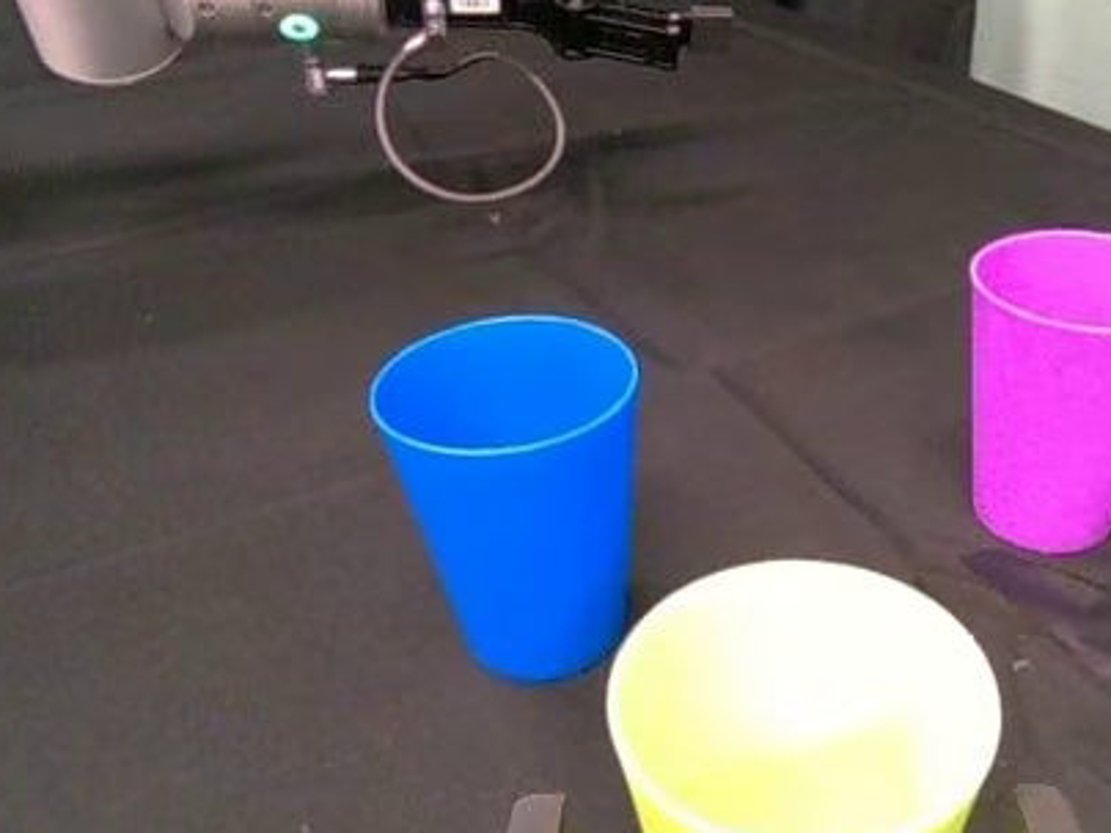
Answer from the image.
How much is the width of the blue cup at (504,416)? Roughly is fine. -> around 5cm
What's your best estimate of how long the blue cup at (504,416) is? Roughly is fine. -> around 9cm
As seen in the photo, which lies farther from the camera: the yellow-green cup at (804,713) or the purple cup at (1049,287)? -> the purple cup
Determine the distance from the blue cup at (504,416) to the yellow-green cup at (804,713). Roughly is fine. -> around 13cm
